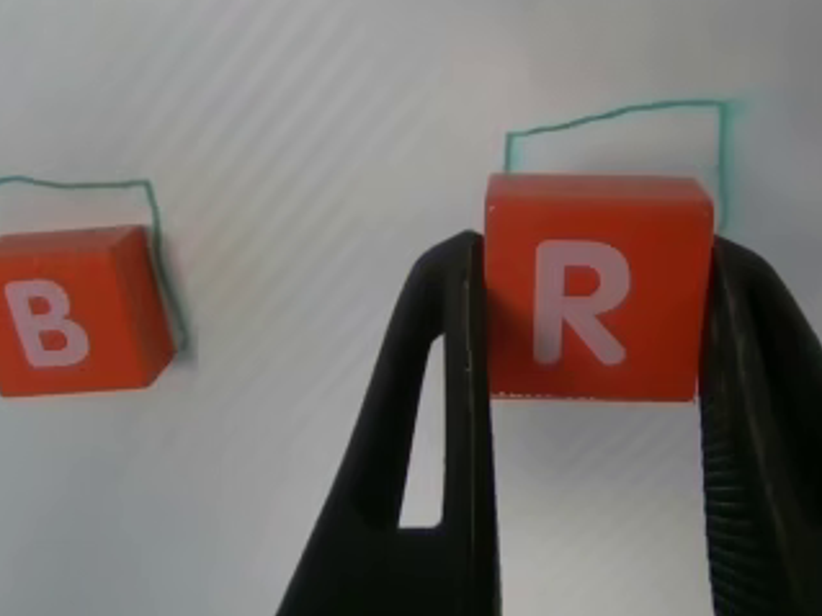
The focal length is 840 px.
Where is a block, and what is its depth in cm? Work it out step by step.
Pixel: (593, 238)
Opposite edges: (488, 288), (704, 288)
Size in pixels = 704 - 488 = 216 px
Real size ~ 2.9 cm
Distance from the camera = focal length * real size / size in pixels = 840 * 2.9 / 216 = 11.3 cm
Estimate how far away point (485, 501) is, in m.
0.084
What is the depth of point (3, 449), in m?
0.181
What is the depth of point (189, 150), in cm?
15.8
